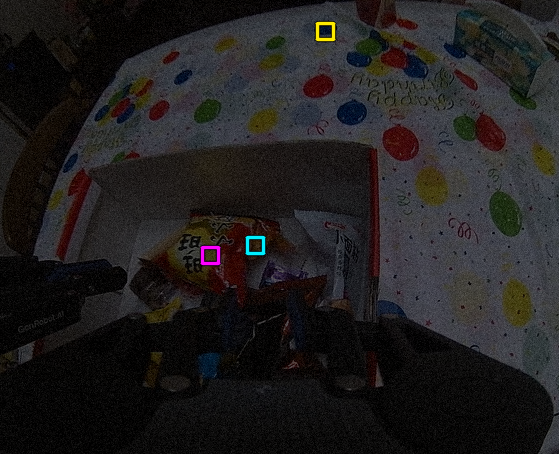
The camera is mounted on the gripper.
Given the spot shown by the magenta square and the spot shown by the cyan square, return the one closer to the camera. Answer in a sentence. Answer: The spot shown by the magenta square is nearer.
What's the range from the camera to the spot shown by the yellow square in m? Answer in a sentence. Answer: It's about 0.44 metres away.
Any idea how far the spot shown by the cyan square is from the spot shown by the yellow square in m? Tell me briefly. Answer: 0.42 metres
